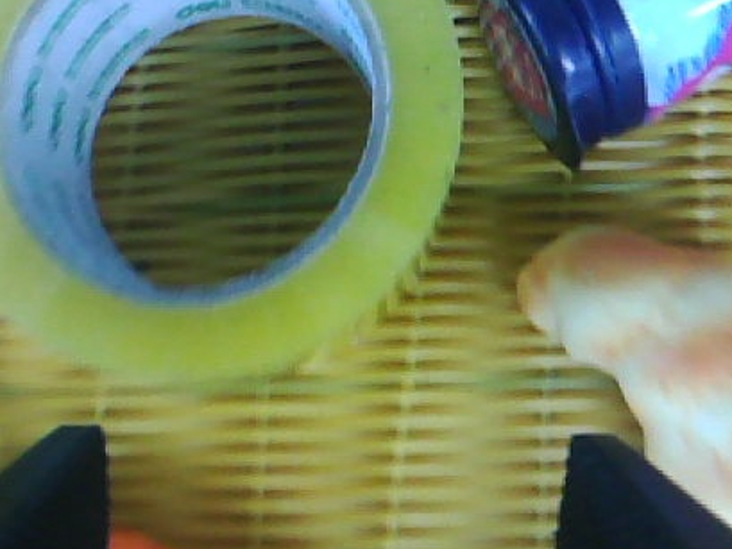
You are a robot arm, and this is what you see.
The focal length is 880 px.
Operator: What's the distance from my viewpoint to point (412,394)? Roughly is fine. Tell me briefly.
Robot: I'd say 22 cm.
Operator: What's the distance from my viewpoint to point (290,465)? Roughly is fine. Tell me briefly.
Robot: I'd say 22 cm.
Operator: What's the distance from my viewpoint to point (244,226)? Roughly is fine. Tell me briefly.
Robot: I'd say 23 cm.
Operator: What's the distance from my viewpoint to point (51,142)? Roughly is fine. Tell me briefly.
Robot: I'd say 20 cm.
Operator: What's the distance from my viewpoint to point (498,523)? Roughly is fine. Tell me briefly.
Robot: I'd say 21 cm.
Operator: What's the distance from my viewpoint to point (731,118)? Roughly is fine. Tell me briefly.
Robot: I'd say 22 cm.
